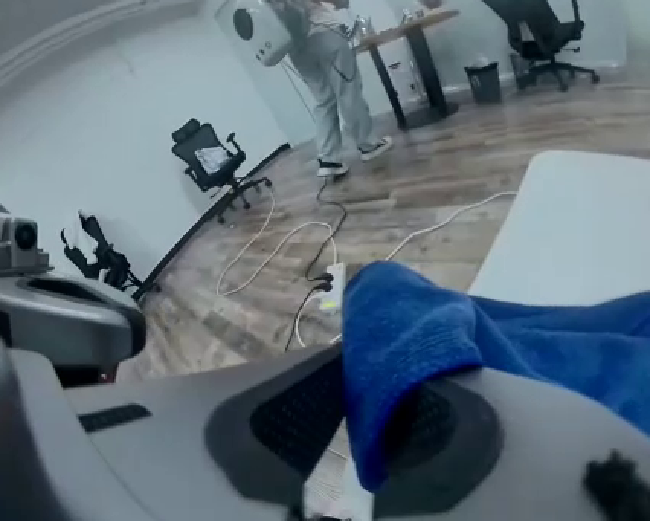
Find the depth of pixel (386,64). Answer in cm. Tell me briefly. The distance from the camera to pixel (386,64) is 177.0 cm.
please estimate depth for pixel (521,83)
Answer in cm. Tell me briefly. The depth of pixel (521,83) is 115.9 cm.
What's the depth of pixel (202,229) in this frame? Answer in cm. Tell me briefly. From the lens, pixel (202,229) is about 261.7 cm away.
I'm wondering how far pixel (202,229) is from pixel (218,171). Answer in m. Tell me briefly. Straight-line distance, pixel (218,171) to pixel (202,229): 0.774 m.
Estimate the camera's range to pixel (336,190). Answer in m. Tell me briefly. In this image, the depth of pixel (336,190) is roughly 1.450 m.
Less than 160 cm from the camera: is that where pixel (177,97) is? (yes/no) No
